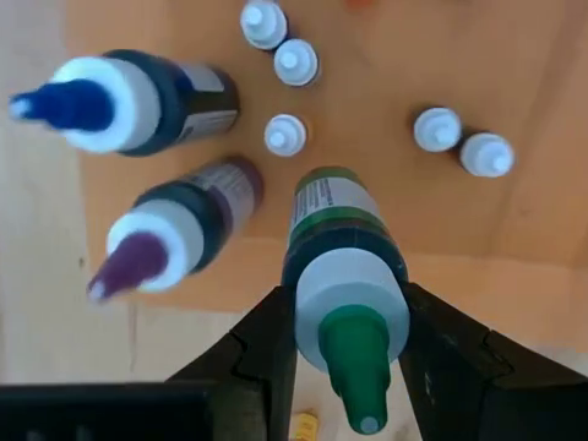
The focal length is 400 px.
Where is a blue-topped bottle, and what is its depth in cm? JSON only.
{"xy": [131, 103], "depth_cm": 11.9}
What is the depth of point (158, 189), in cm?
14.1
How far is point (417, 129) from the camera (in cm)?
16.7
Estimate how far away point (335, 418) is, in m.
0.259
